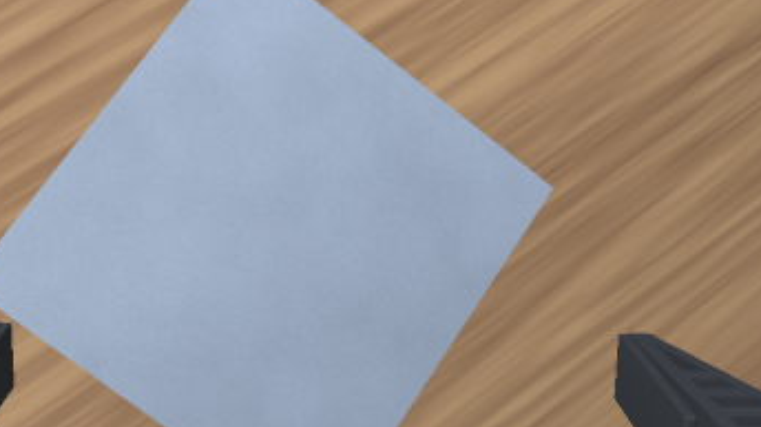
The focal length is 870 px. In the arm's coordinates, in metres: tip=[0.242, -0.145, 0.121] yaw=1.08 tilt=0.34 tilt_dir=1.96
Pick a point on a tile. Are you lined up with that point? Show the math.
Tile: at (266, 233)
Spot straight below the gripper: (266, 316)
Offset right in the image ≈ 0.000 m
Offset up in the image ≈ 0.019 m
Image right, in the arm's axes = (cos(yaw), sin(yaw)) = (cos(1.08), sin(1.08)) = (0.471, 0.882)
Image up, in the arm's axes = (-sin(yaw), cos(yaw)) = (-0.882, 0.471)
Move = offset right × image right + offset up × image up = 0.000 × (0.471, 0.882) + 0.019 × (-0.882, 0.471) = (-0.017, 0.009) m
Goal = tip + move = (0.242, -0.145) + (-0.017, 0.009) = (0.225, -0.136) m
Length of the move = √((-0.017)² + 0.009²) = 0.019 m
Lined up (within 0.02 m)? 0.019 < 0.02, so yes
